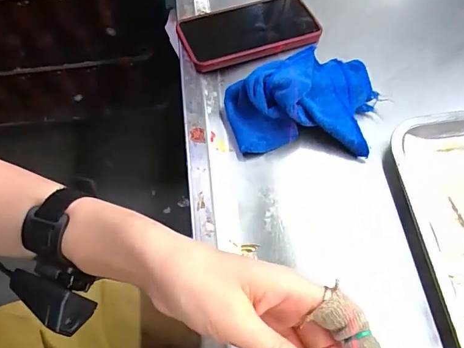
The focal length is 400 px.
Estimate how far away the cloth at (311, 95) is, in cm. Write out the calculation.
Endpoints: (224, 97), (378, 97)
Real size ~ 16.2 cm
Size in the image = 378 - 224 = 154 px
Depth = focal length * real size / size in the image = 400 * 16.2 / 154 = 42.1 cm
